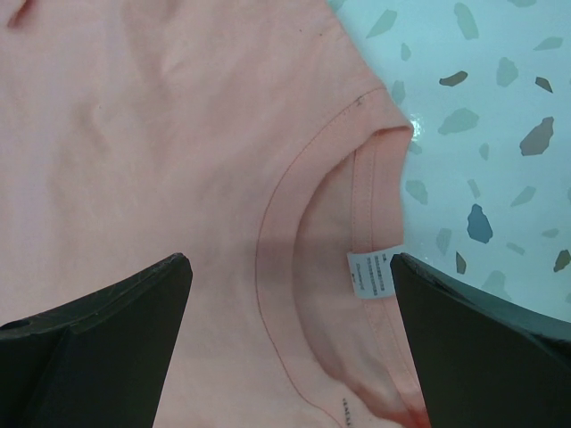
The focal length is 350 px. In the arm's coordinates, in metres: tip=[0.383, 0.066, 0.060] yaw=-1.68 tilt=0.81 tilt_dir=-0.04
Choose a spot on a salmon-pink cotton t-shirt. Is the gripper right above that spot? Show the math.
Salmon-pink cotton t-shirt: at (227, 134)
Going straight down, the gripper lands at: (296, 245)
Gap right in the picture: about -0.037 m
Gap up in the picture: about 0.060 m
Picture right, in the arm's axes = (cos(yaw), sin(yaw)) = (cos(-1.68), sin(-1.68)) = (-0.109, -0.994)
Picture up, in the arm's axes = (-sin(yaw), cos(yaw)) = (0.994, -0.109)
Move = gap right * picture right + gap up * picture up = -0.037 * (-0.109, -0.994) + 0.060 * (0.994, -0.109) = (0.064, 0.030) m
Target = tip + move = (0.383, 0.066) + (0.064, 0.030) = (0.447, 0.096) m
Distance to move = sqrt(0.064^2 + 0.030^2) = 0.071 m
Lined up (within 0.02 m)? 0.071 >= 0.02, so no
